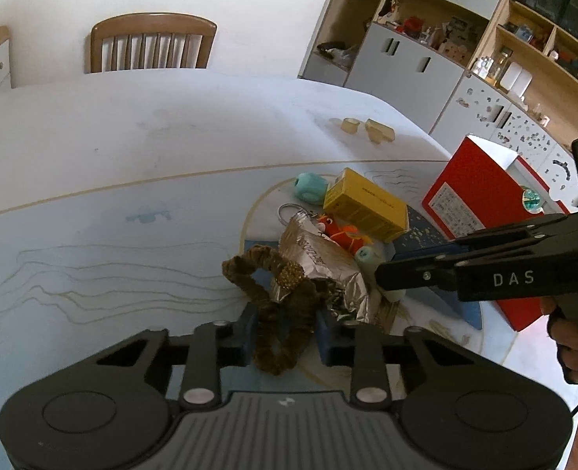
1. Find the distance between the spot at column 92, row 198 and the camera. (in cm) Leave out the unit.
19.7
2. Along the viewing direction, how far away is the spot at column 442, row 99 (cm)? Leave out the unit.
180.7
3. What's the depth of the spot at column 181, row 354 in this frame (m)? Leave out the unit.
0.089
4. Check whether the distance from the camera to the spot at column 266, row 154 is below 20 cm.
No.
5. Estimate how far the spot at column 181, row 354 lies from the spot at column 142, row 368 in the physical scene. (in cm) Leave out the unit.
2.4
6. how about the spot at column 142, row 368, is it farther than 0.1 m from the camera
No.
